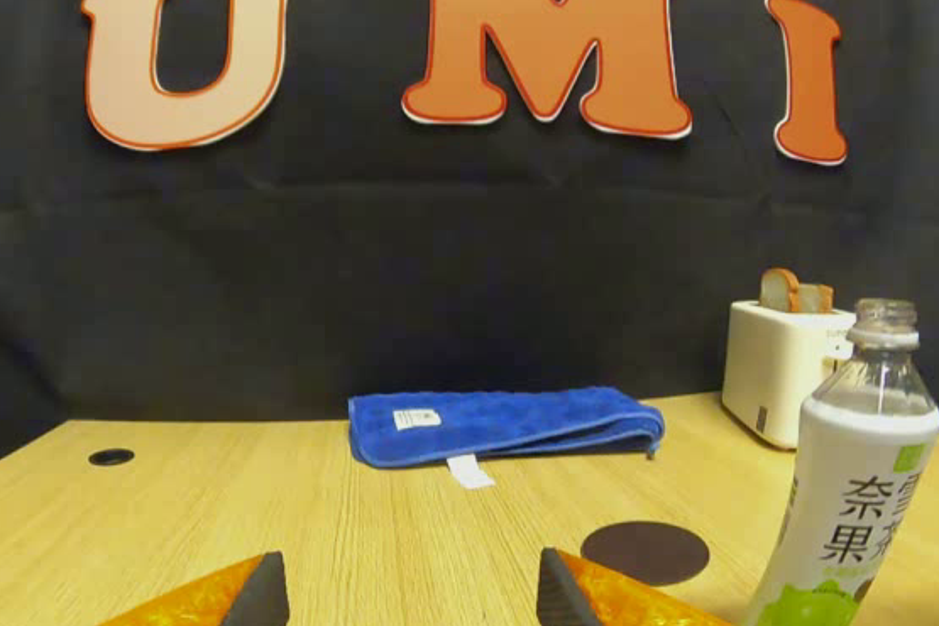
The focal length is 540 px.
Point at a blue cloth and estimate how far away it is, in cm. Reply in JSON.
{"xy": [582, 420], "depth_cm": 57.3}
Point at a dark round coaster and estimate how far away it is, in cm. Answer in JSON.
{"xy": [650, 550], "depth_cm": 34.8}
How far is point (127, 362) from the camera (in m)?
0.648
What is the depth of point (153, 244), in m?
0.606
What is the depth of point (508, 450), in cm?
57.0
